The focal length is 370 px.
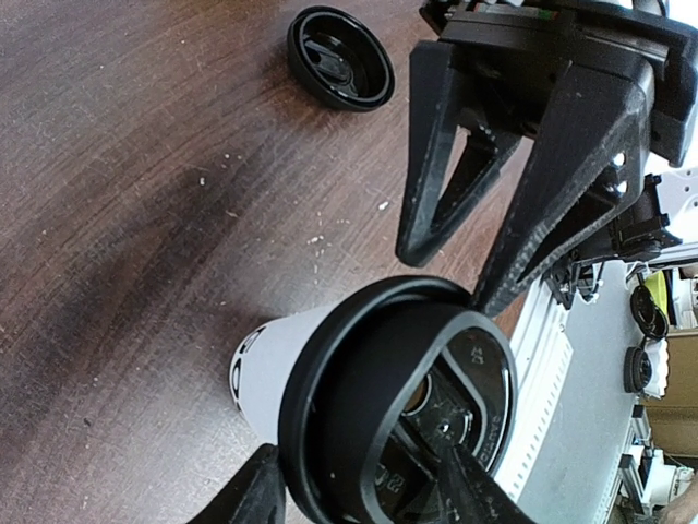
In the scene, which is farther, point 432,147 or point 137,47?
point 137,47

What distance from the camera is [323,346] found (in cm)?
8.7

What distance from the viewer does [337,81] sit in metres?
0.237

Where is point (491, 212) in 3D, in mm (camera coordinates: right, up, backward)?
(126, 57, -330)

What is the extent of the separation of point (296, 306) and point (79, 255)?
12.3 centimetres

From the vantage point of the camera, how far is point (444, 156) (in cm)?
12.0

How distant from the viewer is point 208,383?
17.4cm

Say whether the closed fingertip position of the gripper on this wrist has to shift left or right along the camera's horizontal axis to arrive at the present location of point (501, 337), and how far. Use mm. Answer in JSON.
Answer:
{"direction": "right", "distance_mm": 43}

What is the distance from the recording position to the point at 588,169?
7.5 centimetres

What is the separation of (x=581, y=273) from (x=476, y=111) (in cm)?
39.9

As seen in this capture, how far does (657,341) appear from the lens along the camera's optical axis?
1.920 feet

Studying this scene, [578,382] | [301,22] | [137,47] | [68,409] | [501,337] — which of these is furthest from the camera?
[578,382]

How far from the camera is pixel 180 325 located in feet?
0.559

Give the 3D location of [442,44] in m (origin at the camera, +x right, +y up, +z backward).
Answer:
(0.027, 0.075, -0.102)

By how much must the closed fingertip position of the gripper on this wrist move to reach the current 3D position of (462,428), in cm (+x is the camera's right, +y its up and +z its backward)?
(3.0, 0.6, -0.8)

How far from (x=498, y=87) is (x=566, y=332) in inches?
14.55

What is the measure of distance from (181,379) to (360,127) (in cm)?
20.3

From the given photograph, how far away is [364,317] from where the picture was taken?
9.4 centimetres

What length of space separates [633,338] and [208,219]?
2.525 feet

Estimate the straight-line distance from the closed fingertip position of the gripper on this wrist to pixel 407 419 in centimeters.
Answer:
1.9

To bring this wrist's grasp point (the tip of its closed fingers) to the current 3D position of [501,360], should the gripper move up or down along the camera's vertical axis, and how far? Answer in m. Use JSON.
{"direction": "up", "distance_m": 0.025}

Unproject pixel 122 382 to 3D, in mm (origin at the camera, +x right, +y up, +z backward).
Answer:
(-116, -54, -149)

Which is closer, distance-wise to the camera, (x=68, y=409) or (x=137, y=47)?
(x=68, y=409)

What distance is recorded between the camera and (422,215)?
12.7 centimetres

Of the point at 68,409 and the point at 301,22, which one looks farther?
the point at 301,22

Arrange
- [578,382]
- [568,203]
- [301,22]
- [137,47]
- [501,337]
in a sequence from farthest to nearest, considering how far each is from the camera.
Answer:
[578,382] → [301,22] → [137,47] → [501,337] → [568,203]

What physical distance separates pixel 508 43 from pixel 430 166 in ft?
0.159
